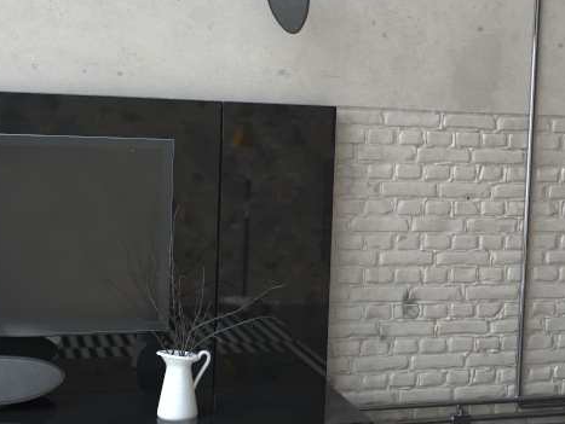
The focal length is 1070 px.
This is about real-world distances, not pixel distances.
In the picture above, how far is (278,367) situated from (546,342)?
131 cm

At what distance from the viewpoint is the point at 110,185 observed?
4197 millimetres

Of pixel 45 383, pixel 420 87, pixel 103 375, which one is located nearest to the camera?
pixel 45 383

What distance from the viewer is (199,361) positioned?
4.42 m

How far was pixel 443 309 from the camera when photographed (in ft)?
15.7

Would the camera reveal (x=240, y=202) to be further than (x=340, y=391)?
No

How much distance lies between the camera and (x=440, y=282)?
4.77 metres

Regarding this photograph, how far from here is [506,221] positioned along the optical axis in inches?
190

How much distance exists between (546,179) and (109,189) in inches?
78.2

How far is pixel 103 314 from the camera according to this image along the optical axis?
4242mm

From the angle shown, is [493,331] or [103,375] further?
[493,331]

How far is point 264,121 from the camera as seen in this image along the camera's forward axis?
4394 mm

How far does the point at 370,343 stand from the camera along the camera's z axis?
471cm

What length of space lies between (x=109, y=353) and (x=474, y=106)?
1895 mm

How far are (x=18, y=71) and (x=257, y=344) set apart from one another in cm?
145

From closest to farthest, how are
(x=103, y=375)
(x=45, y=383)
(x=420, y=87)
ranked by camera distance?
1. (x=45, y=383)
2. (x=103, y=375)
3. (x=420, y=87)

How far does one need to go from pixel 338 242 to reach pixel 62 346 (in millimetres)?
1214

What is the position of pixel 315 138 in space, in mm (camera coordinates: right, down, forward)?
(137, -308, 4456)

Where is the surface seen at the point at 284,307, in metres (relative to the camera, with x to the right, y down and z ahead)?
(0.01, 0.40, 4.49)

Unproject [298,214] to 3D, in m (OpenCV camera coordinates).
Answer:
(0.07, 0.01, 4.47)

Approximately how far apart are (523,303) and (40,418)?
7.18 ft

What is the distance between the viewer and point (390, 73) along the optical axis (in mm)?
4605

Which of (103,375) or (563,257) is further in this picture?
(563,257)
